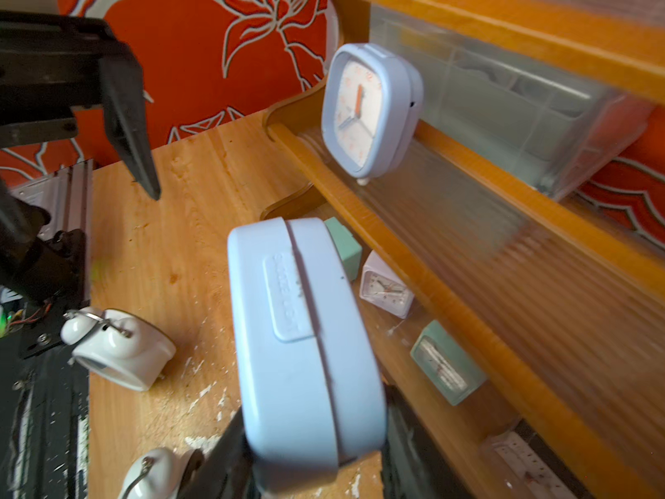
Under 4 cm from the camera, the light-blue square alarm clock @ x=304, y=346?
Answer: no
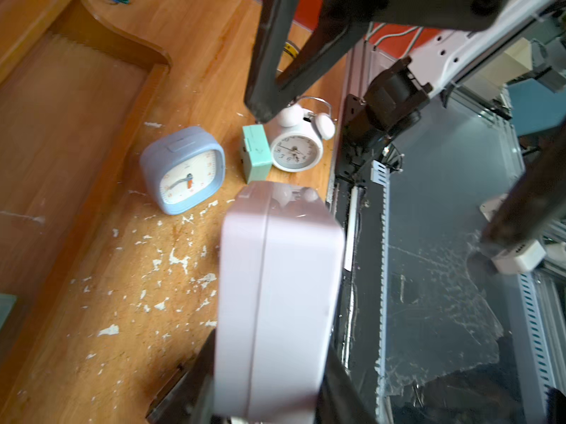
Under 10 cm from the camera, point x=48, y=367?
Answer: no
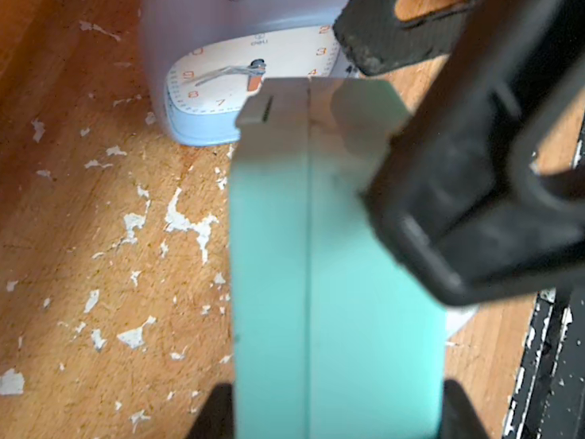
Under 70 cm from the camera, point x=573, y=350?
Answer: yes
